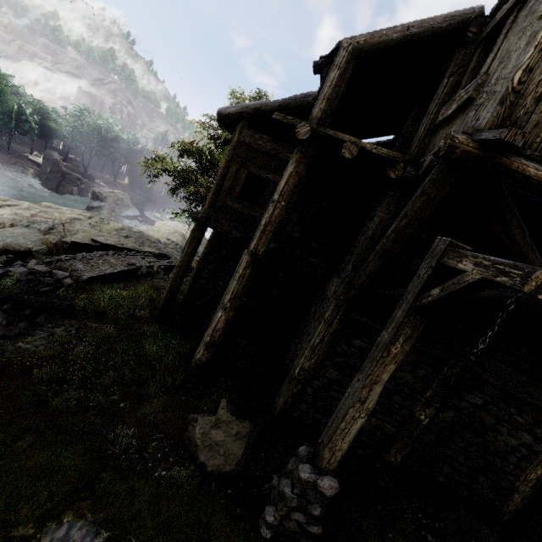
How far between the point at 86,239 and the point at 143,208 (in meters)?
45.3

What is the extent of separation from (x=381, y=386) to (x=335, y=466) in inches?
54.8

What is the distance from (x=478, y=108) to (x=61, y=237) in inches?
843

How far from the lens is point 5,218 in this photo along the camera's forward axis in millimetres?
15828

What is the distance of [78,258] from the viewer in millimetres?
12961

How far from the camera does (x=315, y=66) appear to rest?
5711 mm

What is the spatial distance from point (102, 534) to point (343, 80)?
8.02m

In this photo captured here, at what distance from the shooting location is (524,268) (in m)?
2.02

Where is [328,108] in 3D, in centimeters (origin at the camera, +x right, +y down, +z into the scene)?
(115, -326, 544)

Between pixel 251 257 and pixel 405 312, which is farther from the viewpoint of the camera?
pixel 251 257

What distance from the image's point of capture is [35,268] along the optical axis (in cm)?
1076

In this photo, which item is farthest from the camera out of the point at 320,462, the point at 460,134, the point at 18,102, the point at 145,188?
the point at 145,188

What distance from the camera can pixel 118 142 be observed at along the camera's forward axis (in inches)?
2026

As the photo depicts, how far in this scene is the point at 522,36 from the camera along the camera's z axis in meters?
2.99

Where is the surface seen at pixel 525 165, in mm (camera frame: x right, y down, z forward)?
(2836, -1175, 3020)

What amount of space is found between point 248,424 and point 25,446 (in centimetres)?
349

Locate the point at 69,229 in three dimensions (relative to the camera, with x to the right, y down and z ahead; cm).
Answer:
(-1357, -282, 1820)

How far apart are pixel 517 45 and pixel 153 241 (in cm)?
2298

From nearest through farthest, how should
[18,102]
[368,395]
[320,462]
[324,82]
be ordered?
1. [368,395]
2. [320,462]
3. [324,82]
4. [18,102]

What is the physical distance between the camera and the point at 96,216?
20375 mm

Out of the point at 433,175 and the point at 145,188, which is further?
the point at 145,188

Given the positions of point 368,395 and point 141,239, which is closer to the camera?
point 368,395

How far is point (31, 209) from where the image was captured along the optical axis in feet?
57.5
